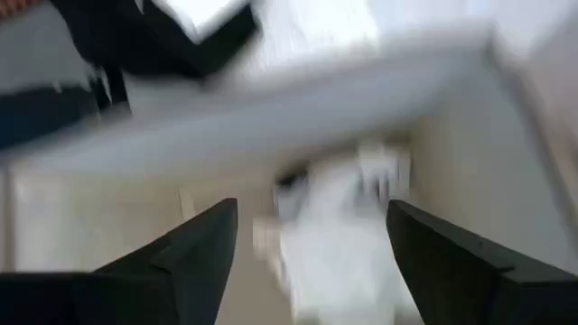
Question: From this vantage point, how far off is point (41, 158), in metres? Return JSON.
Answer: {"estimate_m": 0.194}

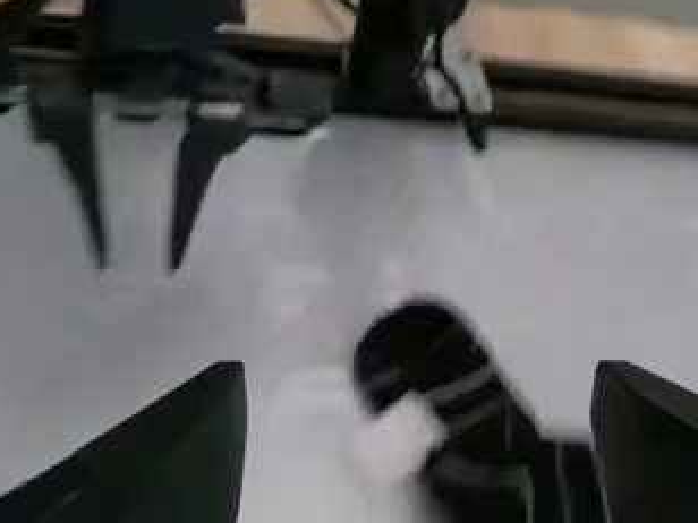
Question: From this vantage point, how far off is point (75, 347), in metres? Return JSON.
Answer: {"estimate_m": 0.409}

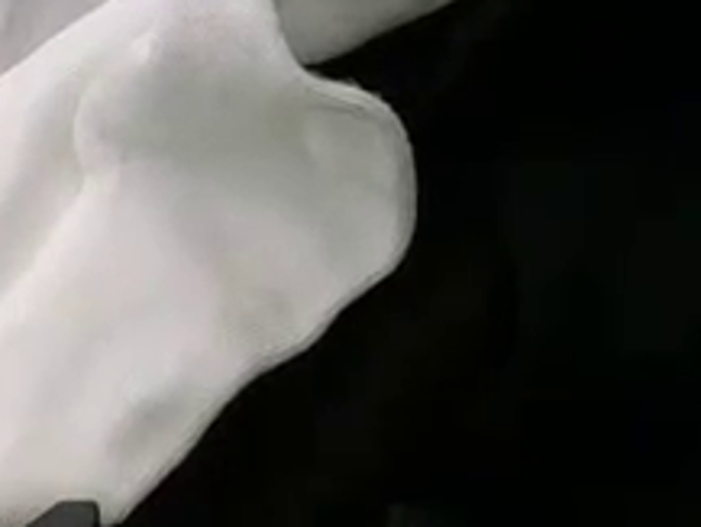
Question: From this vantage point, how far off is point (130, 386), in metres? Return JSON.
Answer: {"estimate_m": 0.133}

